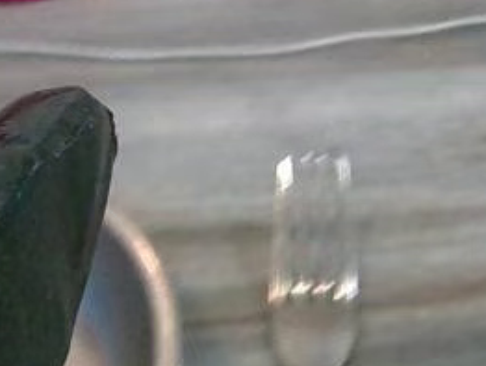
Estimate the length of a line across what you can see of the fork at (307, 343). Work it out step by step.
Actual size ~ 2.2 cm
Edge pixels: (273, 343), (355, 343)
Size in the image = 355 - 273 = 82 px
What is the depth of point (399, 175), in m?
0.274
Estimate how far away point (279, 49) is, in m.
0.355
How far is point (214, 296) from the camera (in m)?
0.220
